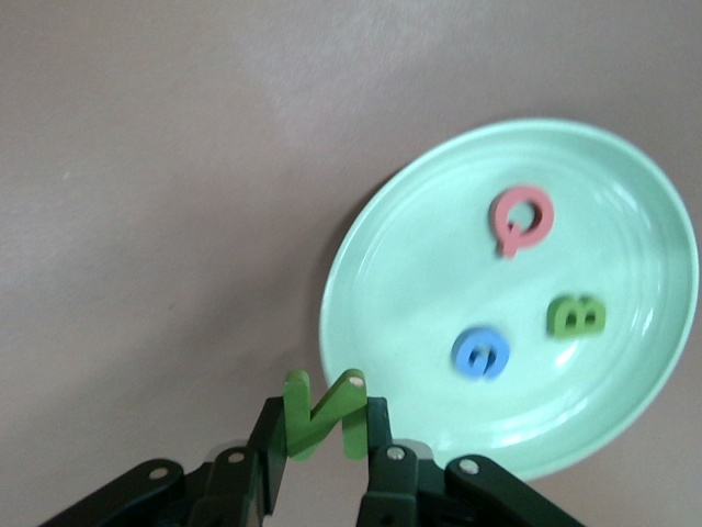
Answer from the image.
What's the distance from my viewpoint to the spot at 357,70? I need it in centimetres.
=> 19.9 centimetres
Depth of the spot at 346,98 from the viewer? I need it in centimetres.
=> 20.2 centimetres
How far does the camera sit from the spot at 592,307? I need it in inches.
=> 9.2 inches
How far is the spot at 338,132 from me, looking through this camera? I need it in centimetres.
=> 20.6 centimetres
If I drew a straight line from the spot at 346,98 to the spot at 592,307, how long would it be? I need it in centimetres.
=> 17.4 centimetres
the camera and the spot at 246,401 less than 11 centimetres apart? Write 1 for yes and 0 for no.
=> 0
